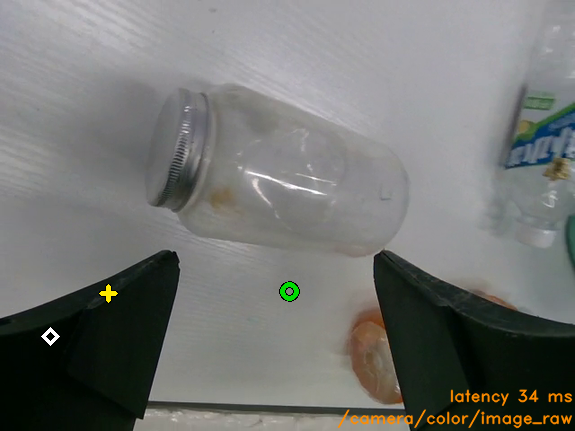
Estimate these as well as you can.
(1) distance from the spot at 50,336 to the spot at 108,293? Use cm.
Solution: 2.8
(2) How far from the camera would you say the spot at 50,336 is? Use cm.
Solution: 7.0
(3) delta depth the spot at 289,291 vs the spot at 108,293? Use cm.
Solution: 15.9
